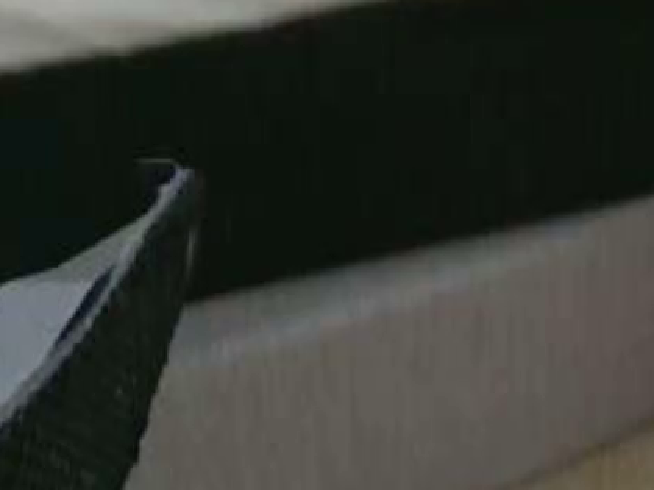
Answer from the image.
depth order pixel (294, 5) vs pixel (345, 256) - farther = pixel (345, 256)
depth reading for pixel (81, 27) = 15.9 in
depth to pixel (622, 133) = 18.6 in
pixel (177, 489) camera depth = 20.1 in
